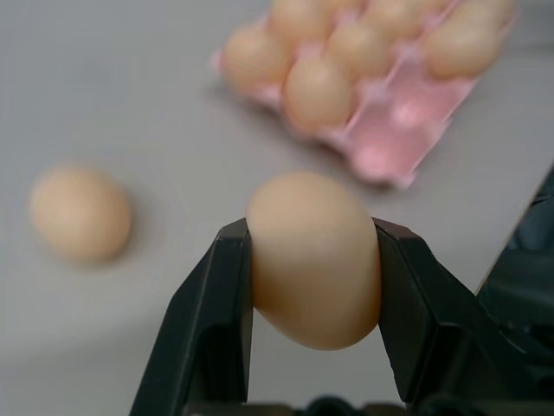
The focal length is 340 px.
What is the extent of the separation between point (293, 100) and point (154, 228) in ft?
0.332

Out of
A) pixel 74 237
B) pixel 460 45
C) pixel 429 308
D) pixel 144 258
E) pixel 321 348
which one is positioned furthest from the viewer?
pixel 460 45

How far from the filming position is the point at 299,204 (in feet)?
0.281

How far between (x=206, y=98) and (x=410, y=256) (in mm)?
185

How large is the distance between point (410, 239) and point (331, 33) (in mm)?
184

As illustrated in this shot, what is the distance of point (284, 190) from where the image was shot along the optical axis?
90 mm

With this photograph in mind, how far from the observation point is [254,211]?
90mm

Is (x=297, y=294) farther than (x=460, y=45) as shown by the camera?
No

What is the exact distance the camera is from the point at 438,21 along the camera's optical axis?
23.7 centimetres

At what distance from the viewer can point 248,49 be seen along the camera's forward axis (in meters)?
0.188

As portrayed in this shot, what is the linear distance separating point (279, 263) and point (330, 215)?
0.056 ft

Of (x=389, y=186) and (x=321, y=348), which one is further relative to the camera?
(x=389, y=186)

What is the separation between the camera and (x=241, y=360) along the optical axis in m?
0.066

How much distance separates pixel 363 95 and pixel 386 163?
43mm

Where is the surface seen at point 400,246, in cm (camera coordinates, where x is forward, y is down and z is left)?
(7.8, 0.8, -2.8)

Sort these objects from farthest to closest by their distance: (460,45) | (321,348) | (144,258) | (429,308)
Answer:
(460,45)
(144,258)
(321,348)
(429,308)

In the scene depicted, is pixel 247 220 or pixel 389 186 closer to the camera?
pixel 247 220

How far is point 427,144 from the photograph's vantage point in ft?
0.630

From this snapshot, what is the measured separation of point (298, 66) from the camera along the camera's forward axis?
18.9cm

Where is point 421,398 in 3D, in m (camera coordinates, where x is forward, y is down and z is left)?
(0.069, 0.039, -0.030)

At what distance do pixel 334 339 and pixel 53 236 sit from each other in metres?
0.123

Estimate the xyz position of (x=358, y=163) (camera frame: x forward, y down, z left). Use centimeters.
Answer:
(19.5, -2.7, -4.6)

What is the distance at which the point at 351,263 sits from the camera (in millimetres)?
82
